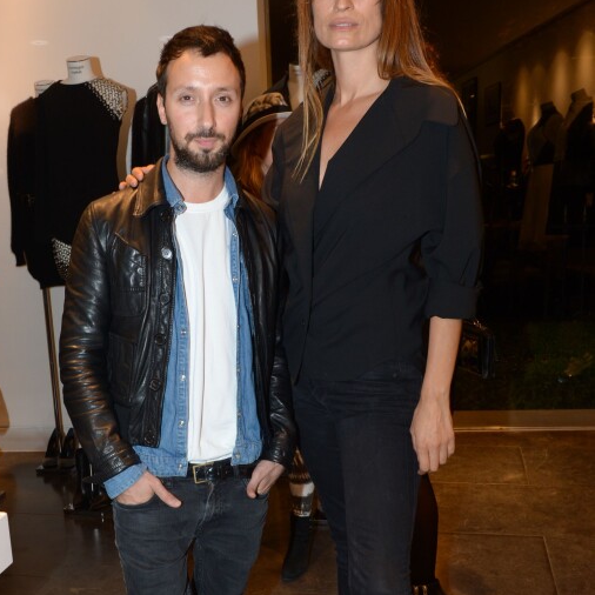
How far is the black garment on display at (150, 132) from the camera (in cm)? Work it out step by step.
Endpoints: (151, 86), (149, 165)
Physical size ≈ 33.6 cm
Apparent size = √((151 − 149)² + (165 − 86)²) = 79 px
Focal length ≈ 930 px
Depth = focal length × physical size / apparent size = 930 × 33.6 / 79 = 395.5 cm
